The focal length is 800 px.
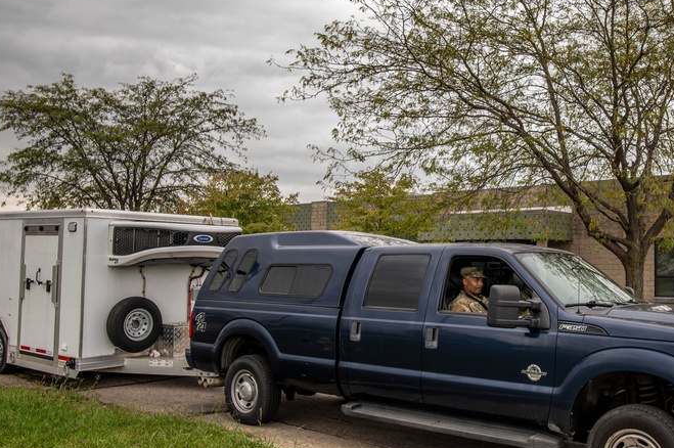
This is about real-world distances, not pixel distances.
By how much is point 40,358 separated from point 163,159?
17.4 meters

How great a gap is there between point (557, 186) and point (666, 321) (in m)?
8.99

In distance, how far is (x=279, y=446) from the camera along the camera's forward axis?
7.50 m

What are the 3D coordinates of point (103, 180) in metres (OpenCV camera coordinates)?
(-7.98, -1.51, 27.96)

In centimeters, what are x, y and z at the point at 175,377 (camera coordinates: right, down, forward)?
(-244, 233, 1247)

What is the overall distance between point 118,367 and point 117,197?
708 inches

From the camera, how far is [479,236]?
84.2 ft

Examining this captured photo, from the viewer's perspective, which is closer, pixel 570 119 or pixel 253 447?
pixel 253 447

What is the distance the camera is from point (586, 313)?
243 inches

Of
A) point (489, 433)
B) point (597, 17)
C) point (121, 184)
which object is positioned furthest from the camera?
point (121, 184)

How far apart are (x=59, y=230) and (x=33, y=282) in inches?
39.6

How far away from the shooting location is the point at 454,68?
45.8ft

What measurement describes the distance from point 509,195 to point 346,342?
26.8 ft

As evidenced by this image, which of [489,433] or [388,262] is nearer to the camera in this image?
[489,433]

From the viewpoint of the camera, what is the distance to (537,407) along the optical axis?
6.19m

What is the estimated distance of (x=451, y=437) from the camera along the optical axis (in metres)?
8.14

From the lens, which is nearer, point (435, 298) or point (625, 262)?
point (435, 298)

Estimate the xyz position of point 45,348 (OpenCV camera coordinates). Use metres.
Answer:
(-3.87, 1.64, 11.02)

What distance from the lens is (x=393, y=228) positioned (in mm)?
23380

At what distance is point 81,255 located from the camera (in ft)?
34.8

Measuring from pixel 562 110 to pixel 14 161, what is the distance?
19700 millimetres

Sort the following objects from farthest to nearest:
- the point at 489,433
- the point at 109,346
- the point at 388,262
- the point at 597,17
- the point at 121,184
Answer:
the point at 121,184 → the point at 597,17 → the point at 109,346 → the point at 388,262 → the point at 489,433

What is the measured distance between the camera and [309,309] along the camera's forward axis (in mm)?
8052
